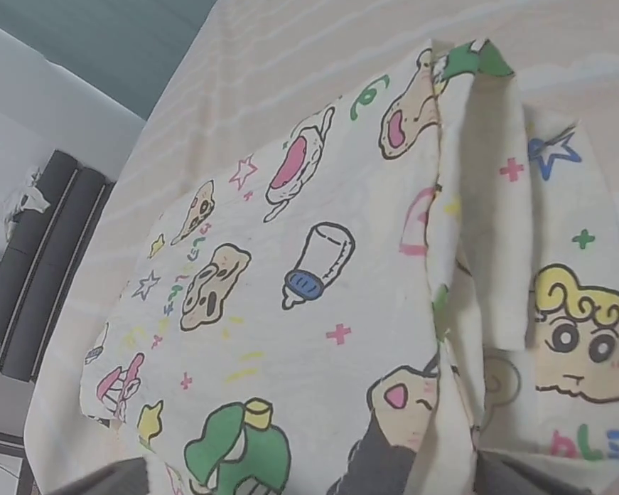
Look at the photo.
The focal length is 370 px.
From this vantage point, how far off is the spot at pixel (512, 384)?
0.097 m
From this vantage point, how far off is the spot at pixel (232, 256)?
0.181 m
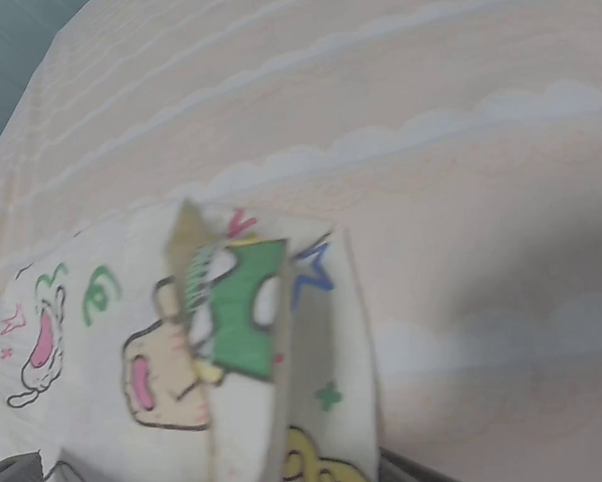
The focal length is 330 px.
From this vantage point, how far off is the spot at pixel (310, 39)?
0.180 m
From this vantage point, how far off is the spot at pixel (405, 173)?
0.120 m
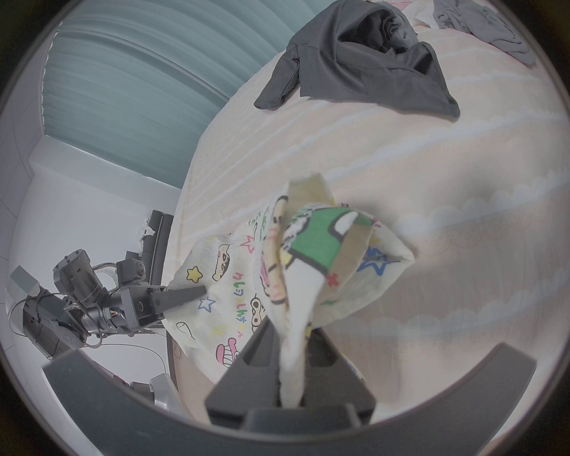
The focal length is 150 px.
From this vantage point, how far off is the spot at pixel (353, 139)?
0.157 m
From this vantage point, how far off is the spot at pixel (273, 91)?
0.287 m
